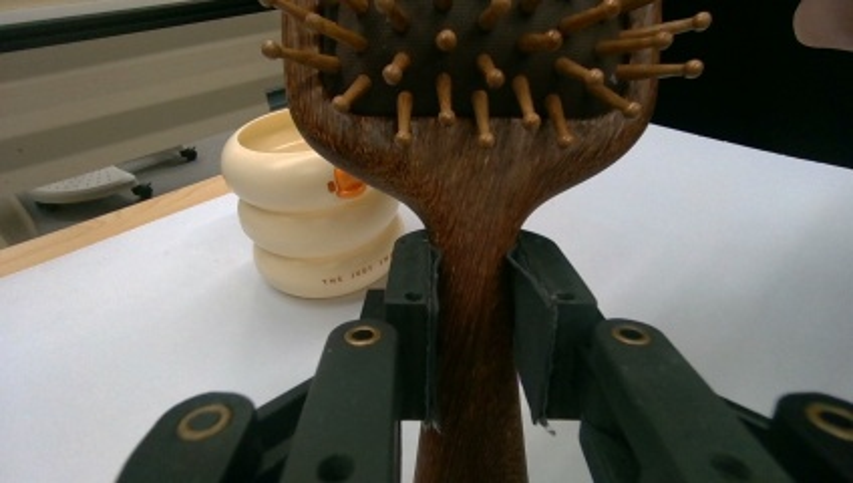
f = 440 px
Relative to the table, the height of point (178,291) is 0.0 cm.
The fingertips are 11.6 cm off the table.
